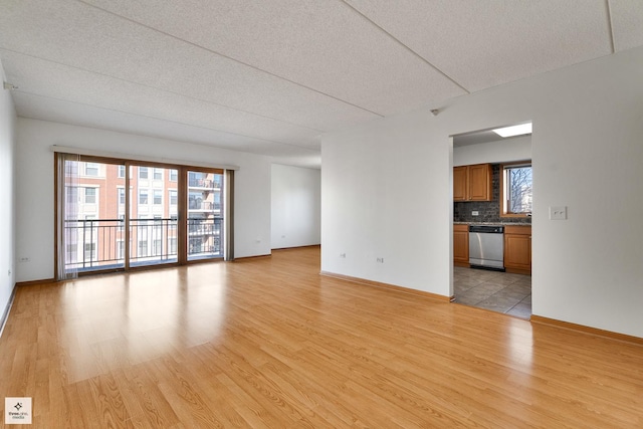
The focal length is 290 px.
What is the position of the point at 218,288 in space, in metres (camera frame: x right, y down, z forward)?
(-1.56, 1.13, 4.39)

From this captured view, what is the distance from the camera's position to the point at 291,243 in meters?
9.57

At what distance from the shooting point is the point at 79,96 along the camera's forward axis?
144 inches

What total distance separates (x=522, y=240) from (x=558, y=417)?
4496 millimetres

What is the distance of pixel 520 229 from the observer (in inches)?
211

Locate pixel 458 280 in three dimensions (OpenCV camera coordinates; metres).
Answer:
(2.33, 1.13, 4.92)

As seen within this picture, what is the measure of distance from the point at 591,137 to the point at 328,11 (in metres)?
2.73

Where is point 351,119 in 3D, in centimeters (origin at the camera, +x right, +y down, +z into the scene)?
(47, -150, 454)

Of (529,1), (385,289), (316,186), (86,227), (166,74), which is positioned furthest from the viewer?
(316,186)

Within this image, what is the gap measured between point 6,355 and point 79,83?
279 cm

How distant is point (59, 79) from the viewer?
3.19 meters

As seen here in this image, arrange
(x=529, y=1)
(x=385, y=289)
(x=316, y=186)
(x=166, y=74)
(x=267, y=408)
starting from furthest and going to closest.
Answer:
(x=316, y=186)
(x=385, y=289)
(x=166, y=74)
(x=529, y=1)
(x=267, y=408)

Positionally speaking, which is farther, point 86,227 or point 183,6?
point 86,227

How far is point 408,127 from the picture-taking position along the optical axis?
4199mm

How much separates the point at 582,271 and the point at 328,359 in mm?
2610

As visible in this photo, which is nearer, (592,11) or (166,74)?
(592,11)

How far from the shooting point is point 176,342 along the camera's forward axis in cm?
256

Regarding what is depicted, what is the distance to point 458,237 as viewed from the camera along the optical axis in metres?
6.26

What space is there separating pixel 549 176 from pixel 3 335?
18.2 feet

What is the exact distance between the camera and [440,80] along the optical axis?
3.21 meters

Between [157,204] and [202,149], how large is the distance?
1.54 metres

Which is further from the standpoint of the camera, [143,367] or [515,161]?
[515,161]

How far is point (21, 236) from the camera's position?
4.54m
